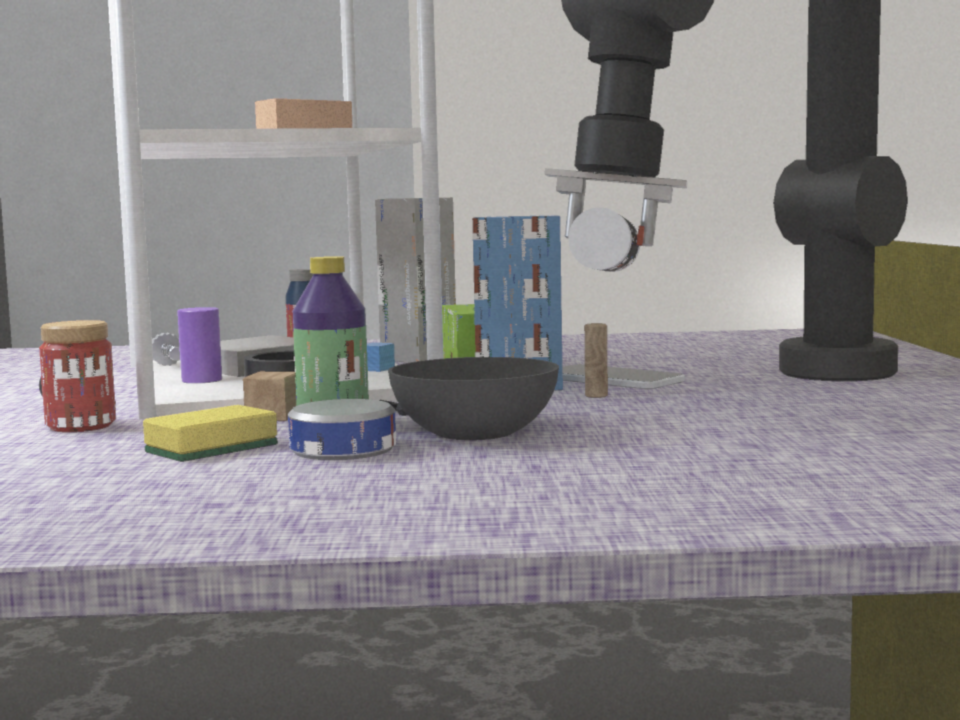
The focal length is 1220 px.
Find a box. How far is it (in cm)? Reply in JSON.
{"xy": [303, 114], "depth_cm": 140.2}
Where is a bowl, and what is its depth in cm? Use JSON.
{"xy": [474, 399], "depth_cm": 96.1}
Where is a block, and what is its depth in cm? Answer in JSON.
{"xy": [271, 392], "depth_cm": 110.9}
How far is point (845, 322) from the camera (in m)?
1.280
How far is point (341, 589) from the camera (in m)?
0.680
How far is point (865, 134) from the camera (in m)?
1.258
